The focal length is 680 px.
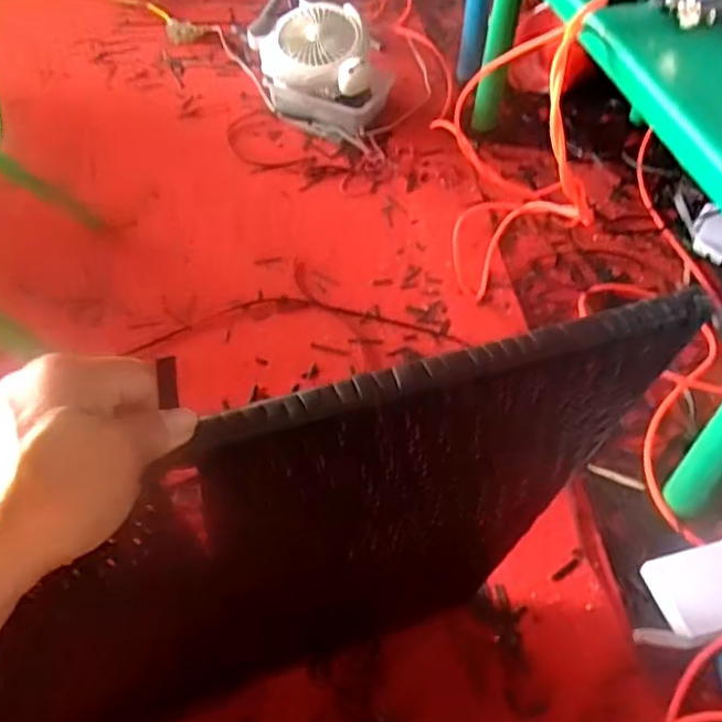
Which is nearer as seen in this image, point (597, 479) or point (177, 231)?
point (597, 479)

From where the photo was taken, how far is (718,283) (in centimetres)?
134.3

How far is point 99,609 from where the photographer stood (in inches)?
31.29

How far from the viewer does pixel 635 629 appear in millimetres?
855

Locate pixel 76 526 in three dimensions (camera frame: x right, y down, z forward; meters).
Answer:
(-0.097, 0.057, 0.234)

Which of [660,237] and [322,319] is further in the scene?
[660,237]

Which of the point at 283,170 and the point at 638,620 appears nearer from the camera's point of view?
the point at 638,620

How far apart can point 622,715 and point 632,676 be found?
4.7 centimetres

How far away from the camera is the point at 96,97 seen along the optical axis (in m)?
1.684

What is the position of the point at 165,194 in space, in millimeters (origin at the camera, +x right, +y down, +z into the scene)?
(-413, -350, 1437)

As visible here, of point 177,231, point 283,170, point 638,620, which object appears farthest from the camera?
point 283,170

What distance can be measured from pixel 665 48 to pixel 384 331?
0.595 m

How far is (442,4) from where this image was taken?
211.0 cm

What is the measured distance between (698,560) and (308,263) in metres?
0.825

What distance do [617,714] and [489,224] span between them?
938 millimetres

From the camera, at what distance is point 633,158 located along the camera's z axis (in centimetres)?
160.1

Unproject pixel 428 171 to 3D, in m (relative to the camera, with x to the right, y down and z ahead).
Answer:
(0.154, -0.430, 1.551)

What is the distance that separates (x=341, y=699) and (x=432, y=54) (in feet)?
5.429

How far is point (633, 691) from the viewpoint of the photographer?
2.652 ft

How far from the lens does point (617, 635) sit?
2.788 feet

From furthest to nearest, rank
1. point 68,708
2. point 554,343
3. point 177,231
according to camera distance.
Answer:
point 177,231
point 68,708
point 554,343

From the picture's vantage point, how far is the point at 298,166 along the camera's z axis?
1551 mm

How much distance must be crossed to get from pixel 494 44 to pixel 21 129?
1.078 metres
